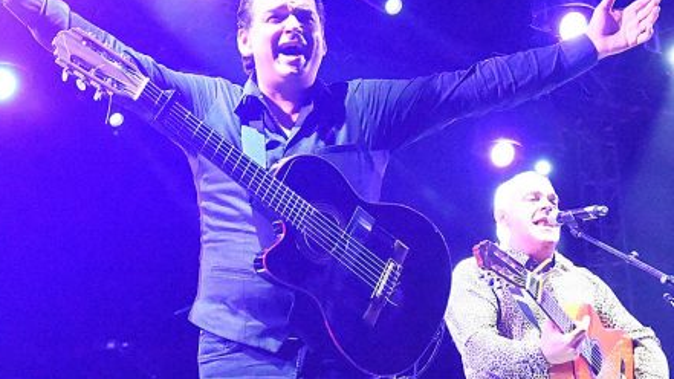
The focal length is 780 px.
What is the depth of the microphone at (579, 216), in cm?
414.5
